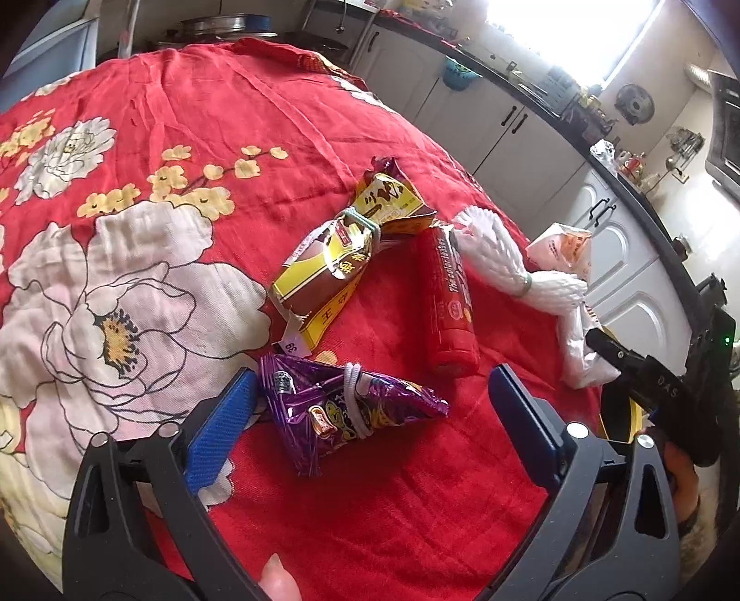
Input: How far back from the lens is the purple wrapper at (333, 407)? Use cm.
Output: About 10.2 cm
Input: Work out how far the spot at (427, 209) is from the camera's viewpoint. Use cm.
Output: About 17.5 cm
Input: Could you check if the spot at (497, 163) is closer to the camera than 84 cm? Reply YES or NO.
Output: NO
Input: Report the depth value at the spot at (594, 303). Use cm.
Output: About 68.0 cm
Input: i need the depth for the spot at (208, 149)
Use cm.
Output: About 16.1 cm
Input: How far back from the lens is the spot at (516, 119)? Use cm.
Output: About 103.5 cm
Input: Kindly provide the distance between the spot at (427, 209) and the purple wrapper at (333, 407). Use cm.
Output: About 13.1 cm
